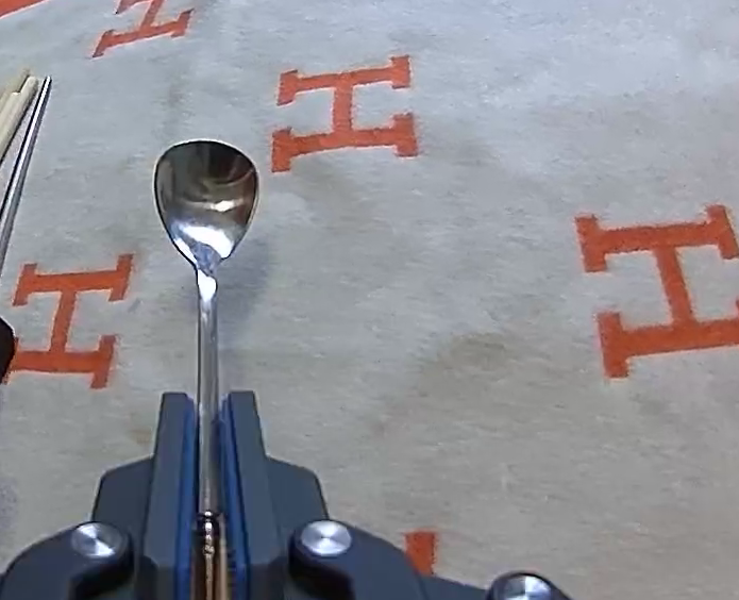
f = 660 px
* **the point at (496, 288)/the point at (63, 73) farther from lens:** point at (63, 73)
* **measured depth of the polished steel spoon at (204, 190) (cm):** 15.3
* **true distance the point at (496, 288) to the polished steel spoon at (204, 190) (cm):** 7.7
* **farther-by the point at (467, 97) vs the point at (638, 504) (cm):** 6.3
* **distance camera to the point at (283, 415) (cm):** 15.8
* **depth of the point at (685, 73) (cm):** 18.4
* **depth to the point at (354, 50) (cm):** 21.5
